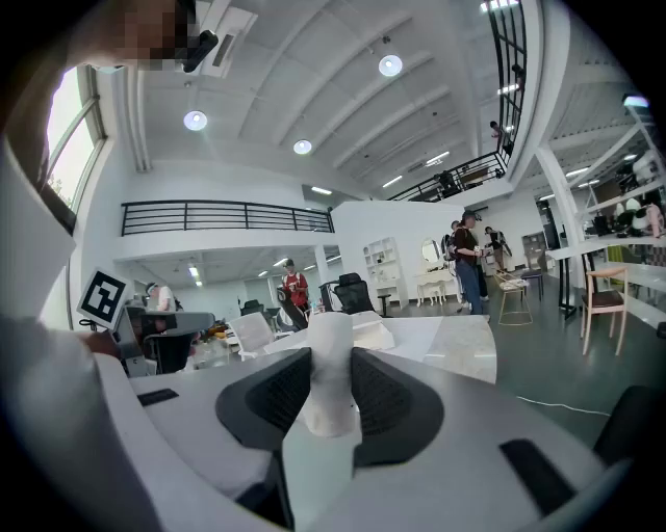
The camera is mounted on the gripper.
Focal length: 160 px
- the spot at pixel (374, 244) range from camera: 445.2 centimetres
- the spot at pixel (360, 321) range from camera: 93.2 centimetres
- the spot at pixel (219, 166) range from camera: 328.9 centimetres
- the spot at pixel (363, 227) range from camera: 469.4 centimetres
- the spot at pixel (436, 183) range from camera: 477.6 centimetres
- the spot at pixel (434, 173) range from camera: 628.0 centimetres
